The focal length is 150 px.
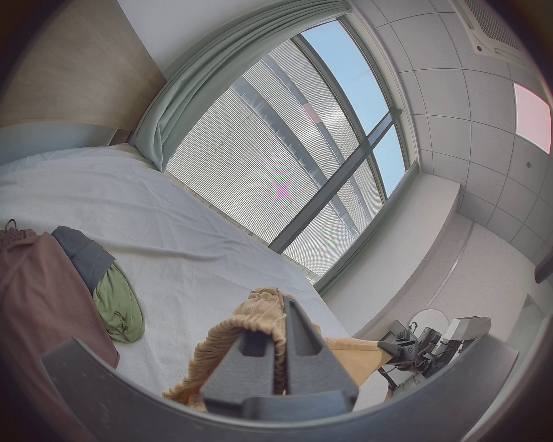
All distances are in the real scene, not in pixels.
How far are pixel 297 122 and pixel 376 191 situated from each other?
5.038 feet

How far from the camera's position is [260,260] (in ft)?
3.279

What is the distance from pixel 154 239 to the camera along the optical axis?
1.298ft

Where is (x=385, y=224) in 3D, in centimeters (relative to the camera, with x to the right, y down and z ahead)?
(162.7, 4.5, 192.0)

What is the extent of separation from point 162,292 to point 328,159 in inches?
65.87

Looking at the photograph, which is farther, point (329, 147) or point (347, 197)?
point (347, 197)

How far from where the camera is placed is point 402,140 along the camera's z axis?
169.8 cm

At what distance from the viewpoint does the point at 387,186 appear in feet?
6.417

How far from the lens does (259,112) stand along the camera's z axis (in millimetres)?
1011

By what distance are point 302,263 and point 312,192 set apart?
0.881 m

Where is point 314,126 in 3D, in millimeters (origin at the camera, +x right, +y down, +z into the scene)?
(365, -902, 1245)

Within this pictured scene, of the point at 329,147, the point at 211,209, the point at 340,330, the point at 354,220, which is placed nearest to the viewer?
the point at 340,330

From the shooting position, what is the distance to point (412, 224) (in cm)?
165.4

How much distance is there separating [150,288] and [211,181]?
0.968m

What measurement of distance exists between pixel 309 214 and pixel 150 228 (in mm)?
1357

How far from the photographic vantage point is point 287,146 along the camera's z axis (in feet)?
4.038

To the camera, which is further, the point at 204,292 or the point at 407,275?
the point at 407,275

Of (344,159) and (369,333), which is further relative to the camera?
(369,333)

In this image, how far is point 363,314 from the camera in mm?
1549

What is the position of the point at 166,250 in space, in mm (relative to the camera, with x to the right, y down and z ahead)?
(-347, 94, 401)

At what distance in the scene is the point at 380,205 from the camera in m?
2.055

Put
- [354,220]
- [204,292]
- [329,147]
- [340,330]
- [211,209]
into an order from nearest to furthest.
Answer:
[204,292] → [340,330] → [211,209] → [329,147] → [354,220]

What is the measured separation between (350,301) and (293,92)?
244.8cm
